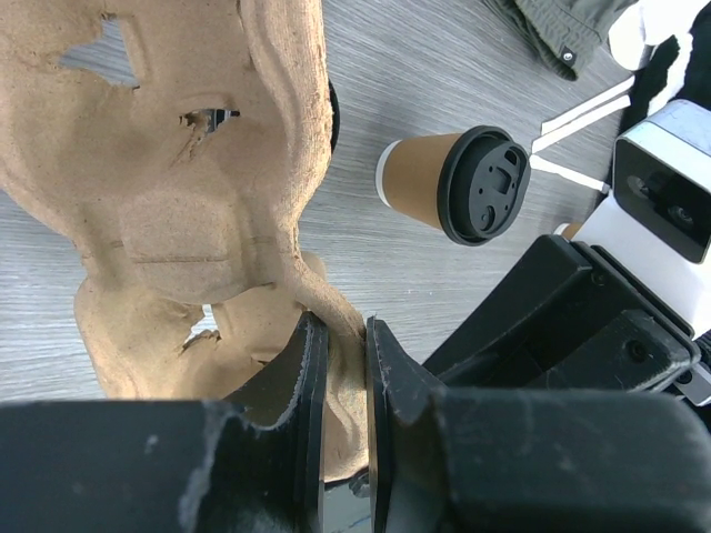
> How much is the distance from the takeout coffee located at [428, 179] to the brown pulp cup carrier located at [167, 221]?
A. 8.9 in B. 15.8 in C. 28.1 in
A. 8.9 in
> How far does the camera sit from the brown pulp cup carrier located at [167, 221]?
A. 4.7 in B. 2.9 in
A. 4.7 in
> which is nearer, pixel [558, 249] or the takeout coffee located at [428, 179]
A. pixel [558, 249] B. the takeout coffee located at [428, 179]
A. pixel [558, 249]
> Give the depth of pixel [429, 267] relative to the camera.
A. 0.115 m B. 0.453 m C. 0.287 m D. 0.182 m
B. 0.453 m
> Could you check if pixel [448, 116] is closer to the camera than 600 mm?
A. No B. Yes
B. Yes
